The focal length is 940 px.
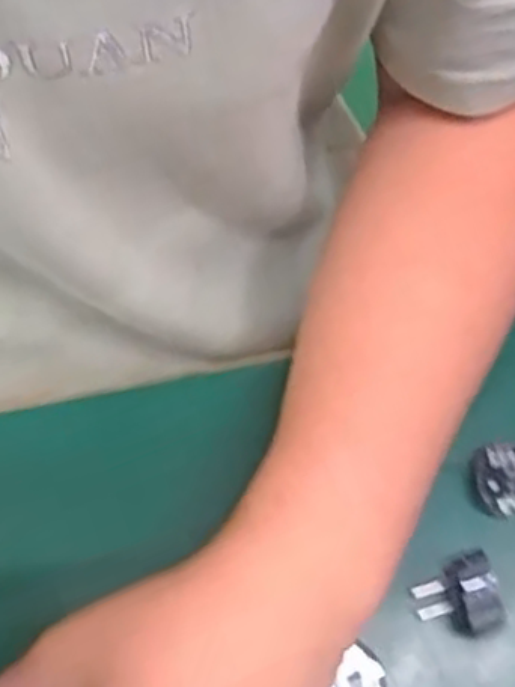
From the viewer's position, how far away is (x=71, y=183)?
0.311 m

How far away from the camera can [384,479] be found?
12.93 inches

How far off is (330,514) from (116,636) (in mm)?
76

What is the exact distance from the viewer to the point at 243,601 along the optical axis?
30.8 centimetres

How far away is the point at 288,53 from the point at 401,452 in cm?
14.3

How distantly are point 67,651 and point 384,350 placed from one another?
0.142 meters

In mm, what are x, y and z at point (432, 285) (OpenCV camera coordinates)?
(67, -22, 355)

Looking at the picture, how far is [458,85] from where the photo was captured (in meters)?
0.345

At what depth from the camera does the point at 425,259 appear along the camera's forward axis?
356 millimetres

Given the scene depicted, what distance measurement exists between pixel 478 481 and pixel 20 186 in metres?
0.209

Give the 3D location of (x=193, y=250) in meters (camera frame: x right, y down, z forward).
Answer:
(-0.026, -0.038, 0.383)

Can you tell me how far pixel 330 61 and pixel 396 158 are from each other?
0.049m

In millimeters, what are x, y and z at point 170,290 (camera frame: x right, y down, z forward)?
(-34, -22, 379)

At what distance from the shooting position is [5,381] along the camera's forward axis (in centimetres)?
40.3

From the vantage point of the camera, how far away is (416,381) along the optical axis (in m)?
0.341

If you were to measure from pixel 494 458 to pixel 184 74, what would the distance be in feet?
0.665

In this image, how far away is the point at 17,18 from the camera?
0.245m

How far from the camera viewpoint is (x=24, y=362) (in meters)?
0.392
